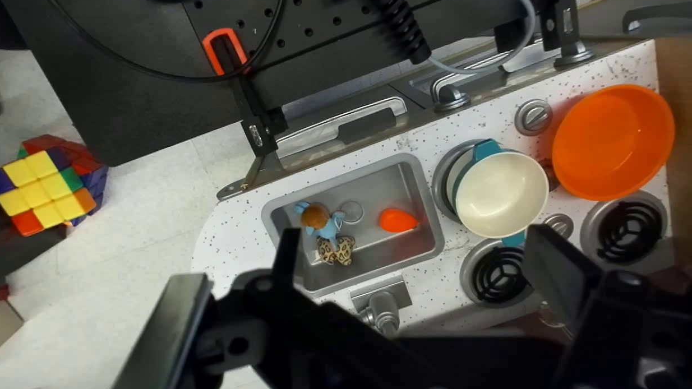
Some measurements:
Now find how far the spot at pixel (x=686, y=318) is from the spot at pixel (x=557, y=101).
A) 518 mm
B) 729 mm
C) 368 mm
A)
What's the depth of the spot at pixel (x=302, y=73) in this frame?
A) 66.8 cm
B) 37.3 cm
B)
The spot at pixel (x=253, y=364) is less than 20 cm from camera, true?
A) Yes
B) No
A)
